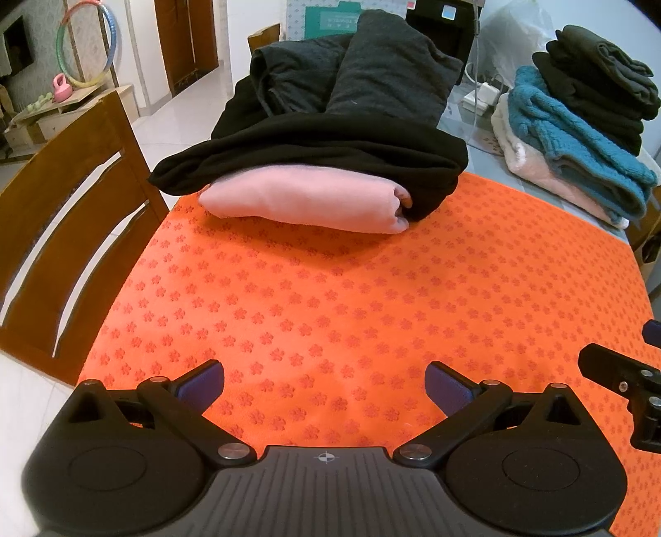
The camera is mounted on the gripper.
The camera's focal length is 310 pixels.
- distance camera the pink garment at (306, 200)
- 24.8 cm
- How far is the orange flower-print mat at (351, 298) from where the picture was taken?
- 26.4 cm
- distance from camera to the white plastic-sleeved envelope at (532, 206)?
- Not in frame
